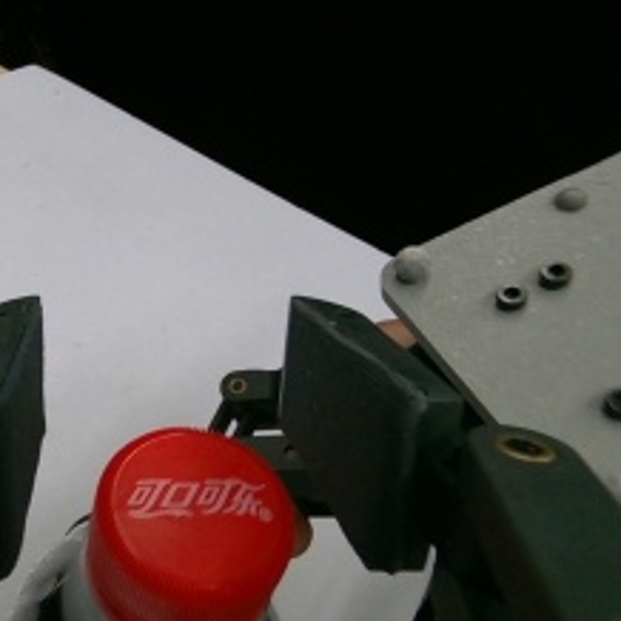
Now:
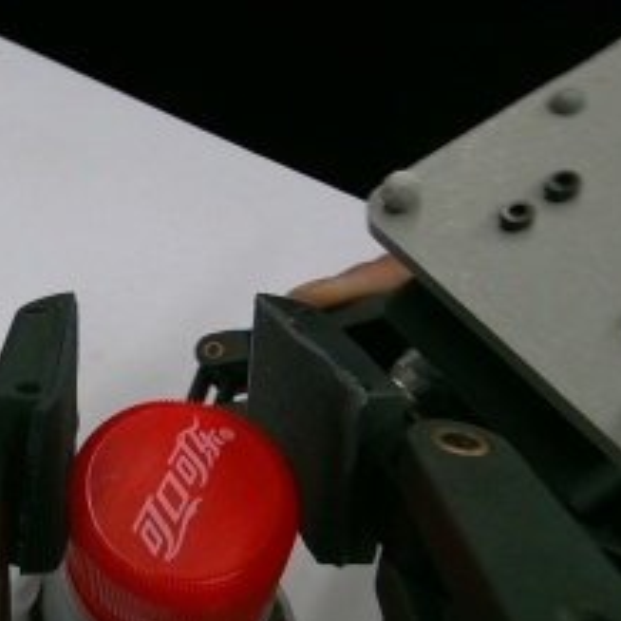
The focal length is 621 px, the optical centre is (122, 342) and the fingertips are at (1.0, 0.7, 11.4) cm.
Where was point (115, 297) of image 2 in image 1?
[147, 333]
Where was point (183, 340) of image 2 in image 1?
[210, 375]
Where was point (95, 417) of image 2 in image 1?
[122, 439]
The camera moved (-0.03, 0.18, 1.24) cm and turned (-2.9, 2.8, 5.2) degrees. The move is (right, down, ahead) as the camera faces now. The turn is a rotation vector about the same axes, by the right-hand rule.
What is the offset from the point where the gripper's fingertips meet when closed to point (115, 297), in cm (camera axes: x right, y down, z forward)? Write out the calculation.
Match in image 1: (147, 333)
Lens distortion: small
Corrected for the turn = (147, 333) rotated by (2.9, -2.8, -5.2) degrees = (114, 301)
Disparity in y = 301 − 297 = 4 px, too small to triangulate
Depth ≈ 37.5 cm
Right of the camera = (x − centre x) × depth ÷ focal length = (115 − 122) × 37.5 ÷ 621 = -0.4 cm
Down from the camera = (y − centre y) × depth ÷ focal length = (297 − 342) × 37.5 ÷ 621 = -2.7 cm
From the fingertips = (right, down, depth) − fingertips = (-0.4, -2.7, 37.5) − (1.0, 0.7, 11.4) = (-1.4, -3.4, 26.1) cm
Would closing now pinch that exact spot? no
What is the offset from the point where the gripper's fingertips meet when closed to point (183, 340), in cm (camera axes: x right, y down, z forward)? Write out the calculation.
Match in image 1: (210, 375)
Lens distortion: small
Corrected for the turn = (210, 375) rotated by (2.9, -2.8, -5.2) degrees = (180, 337)
Disparity in x = 180 − 183 = -3 px, too small to triangulate
Depth ≈ 36.2 cm
Right of the camera = (x − centre x) × depth ÷ focal length = (183 − 122) × 36.2 ÷ 621 = 3.6 cm
Down from the camera = (y − centre y) × depth ÷ focal length = (340 − 342) × 36.2 ÷ 621 = -0.1 cm
From the fingertips = (right, down, depth) − fingertips = (3.6, -0.1, 36.2) − (1.0, 0.7, 11.4) = (2.6, -0.8, 24.8) cm
Would closing now pinch that exact spot? no
